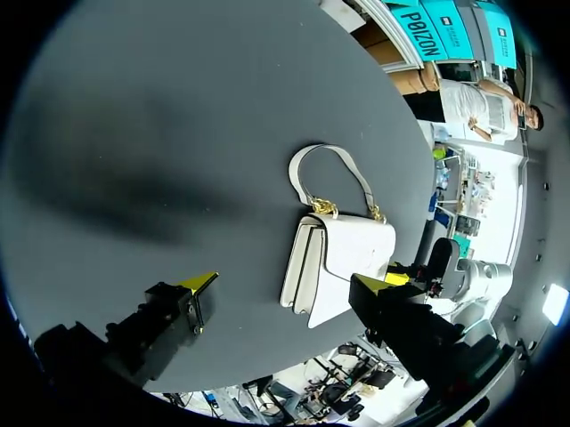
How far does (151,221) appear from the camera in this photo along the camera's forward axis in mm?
137

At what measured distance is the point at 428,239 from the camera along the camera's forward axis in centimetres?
89.5

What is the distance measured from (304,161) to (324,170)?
0.123 ft

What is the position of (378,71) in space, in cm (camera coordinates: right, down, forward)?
(19.2, -28.9, 27.2)

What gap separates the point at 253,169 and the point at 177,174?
0.244 feet

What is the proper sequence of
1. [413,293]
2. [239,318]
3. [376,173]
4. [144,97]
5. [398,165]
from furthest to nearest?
1. [398,165]
2. [376,173]
3. [239,318]
4. [144,97]
5. [413,293]

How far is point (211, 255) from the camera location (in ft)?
0.58

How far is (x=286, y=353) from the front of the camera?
0.948 feet

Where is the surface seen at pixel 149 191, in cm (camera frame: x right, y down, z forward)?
(-11.6, -1.7, 13.1)

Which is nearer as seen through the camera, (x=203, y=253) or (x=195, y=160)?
(x=195, y=160)

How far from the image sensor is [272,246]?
217 mm

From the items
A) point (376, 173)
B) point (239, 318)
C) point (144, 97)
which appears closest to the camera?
point (144, 97)

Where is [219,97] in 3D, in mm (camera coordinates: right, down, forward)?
(-61, -107, 146)

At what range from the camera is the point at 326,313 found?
0.21 m

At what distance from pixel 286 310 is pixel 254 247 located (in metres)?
0.12

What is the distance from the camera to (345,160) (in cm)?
25.2

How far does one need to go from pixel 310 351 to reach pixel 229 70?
0.51 metres

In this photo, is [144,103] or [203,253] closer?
[144,103]

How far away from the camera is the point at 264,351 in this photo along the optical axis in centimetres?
25.5

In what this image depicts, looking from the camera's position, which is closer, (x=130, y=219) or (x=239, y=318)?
(x=130, y=219)

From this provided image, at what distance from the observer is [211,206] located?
0.17 meters

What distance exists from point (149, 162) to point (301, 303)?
21.9 cm

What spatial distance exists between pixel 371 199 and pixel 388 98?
23.5 centimetres
